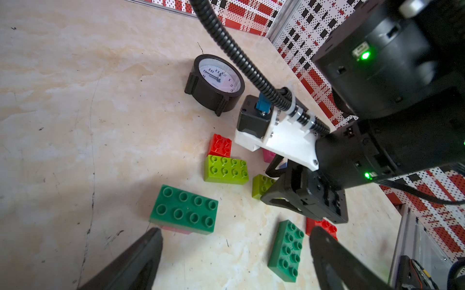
How far must you still advance to be level with the dark green block (mm)? No need to be exact. Leave out the unit.
58
Quick one: lateral offset from the jaws to the dark green block (mm)? No need to be exact.
51 to the left
